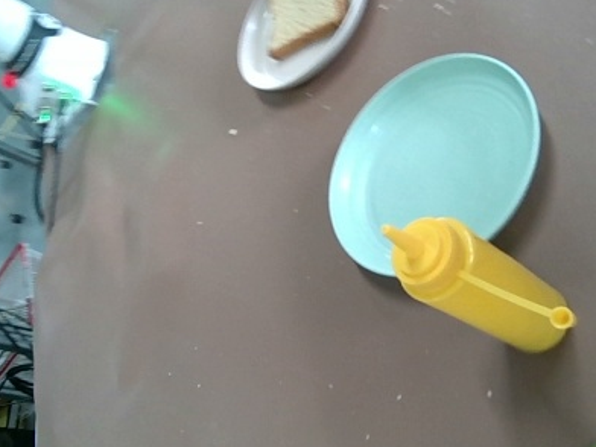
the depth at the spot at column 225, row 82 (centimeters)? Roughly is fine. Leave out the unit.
82
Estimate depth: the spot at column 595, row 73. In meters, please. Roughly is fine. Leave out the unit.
0.44
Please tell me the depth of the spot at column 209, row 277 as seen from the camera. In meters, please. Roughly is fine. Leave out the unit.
0.69
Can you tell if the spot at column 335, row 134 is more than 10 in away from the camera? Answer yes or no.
Yes.
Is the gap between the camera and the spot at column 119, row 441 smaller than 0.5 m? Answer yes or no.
No.
